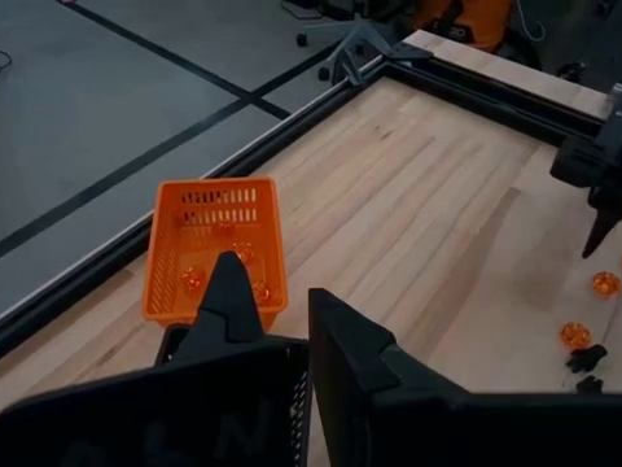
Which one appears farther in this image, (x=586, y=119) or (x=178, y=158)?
(x=178, y=158)

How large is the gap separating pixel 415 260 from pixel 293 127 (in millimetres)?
240

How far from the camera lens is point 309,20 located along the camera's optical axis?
111.84 inches

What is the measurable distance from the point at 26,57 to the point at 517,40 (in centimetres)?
281.8

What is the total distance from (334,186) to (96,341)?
0.995 ft

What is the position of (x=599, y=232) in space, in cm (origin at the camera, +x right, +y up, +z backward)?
(26.5, 0.0, -39.9)

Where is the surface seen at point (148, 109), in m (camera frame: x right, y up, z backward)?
(-0.817, 0.621, -2.059)

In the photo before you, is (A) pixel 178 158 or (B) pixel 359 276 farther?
(A) pixel 178 158

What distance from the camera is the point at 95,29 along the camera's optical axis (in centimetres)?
258.9

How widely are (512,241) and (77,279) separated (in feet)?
1.47

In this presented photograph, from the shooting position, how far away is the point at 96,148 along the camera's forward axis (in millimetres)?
1833

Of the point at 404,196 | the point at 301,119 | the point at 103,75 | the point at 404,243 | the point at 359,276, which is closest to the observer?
the point at 359,276

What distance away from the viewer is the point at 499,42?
7.849 feet

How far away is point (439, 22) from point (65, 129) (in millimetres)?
2001

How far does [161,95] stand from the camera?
2.15 m

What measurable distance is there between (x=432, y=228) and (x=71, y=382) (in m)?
0.38

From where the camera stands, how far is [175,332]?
1.026 feet

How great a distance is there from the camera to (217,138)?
193.6cm

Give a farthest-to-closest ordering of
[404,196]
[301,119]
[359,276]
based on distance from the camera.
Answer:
[301,119]
[404,196]
[359,276]

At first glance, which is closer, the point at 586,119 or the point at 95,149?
the point at 586,119

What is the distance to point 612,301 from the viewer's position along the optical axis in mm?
422

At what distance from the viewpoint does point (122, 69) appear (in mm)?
2294

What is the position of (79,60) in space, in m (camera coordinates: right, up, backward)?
(-1.328, 0.994, -2.323)
